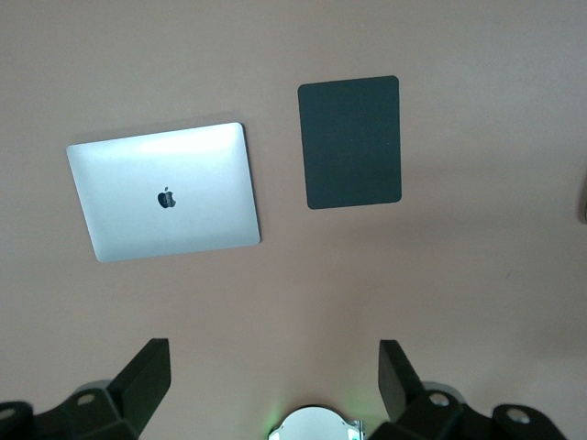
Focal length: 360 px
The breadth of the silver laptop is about 21.1 cm.
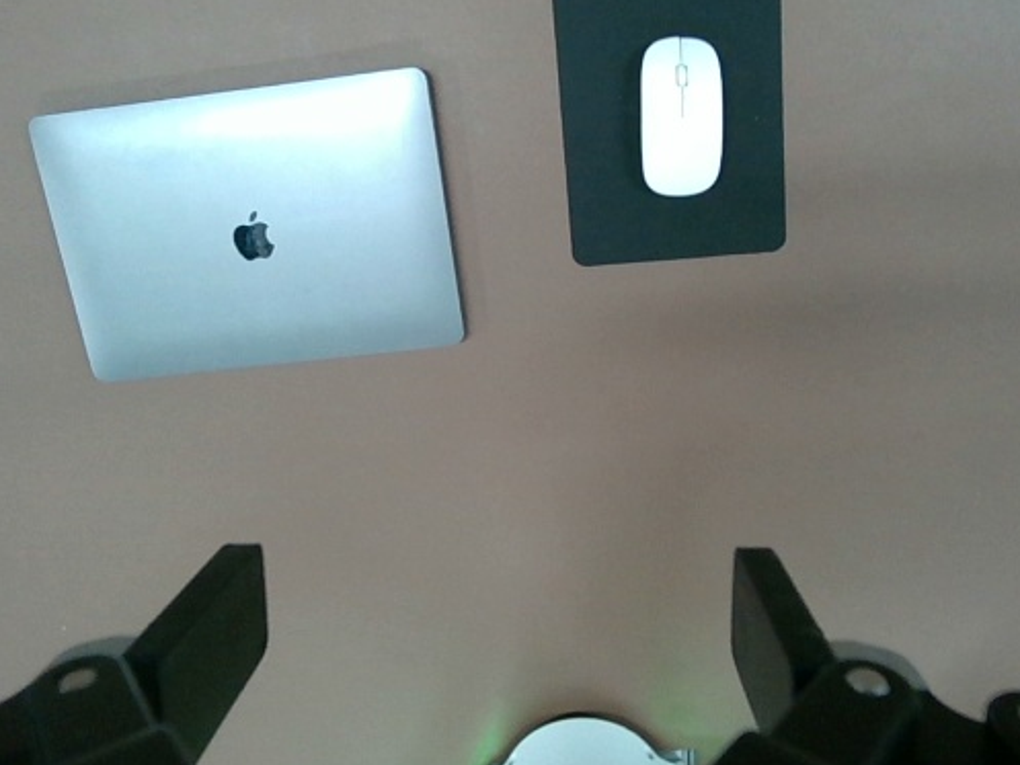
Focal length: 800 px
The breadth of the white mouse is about 5.8 cm.
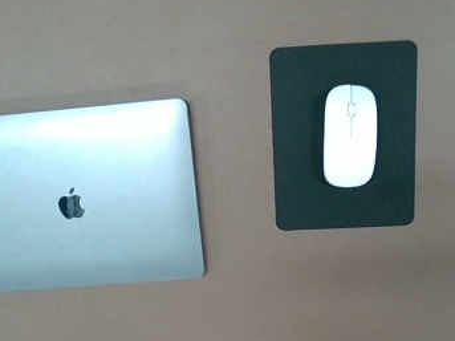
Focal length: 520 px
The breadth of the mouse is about 5.9 cm.
